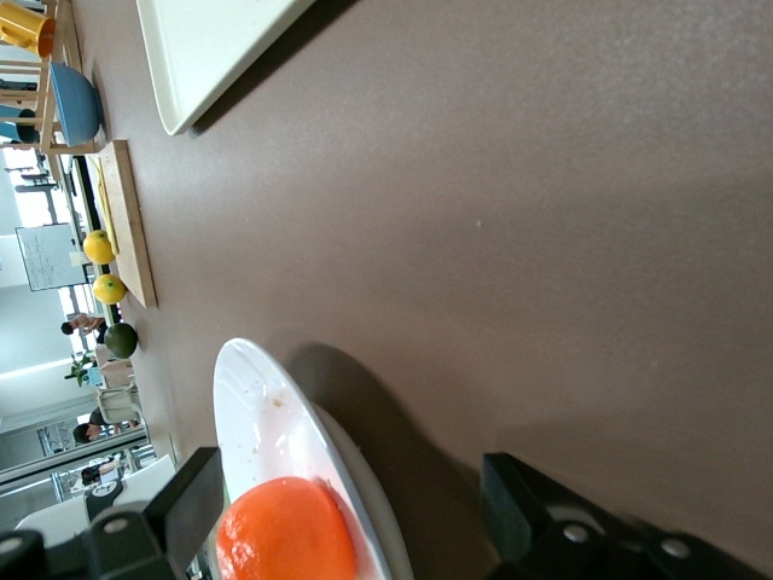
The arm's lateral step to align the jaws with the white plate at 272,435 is 0.061 m left.
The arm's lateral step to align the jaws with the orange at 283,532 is 0.038 m left.
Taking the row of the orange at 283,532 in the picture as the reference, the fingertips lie above it.
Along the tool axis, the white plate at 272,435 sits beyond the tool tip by 0.121 m.
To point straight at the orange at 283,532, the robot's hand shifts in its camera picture down.
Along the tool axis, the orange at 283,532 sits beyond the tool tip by 0.044 m.
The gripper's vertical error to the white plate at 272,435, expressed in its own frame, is 0.043 m down.
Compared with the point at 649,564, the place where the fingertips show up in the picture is higher.
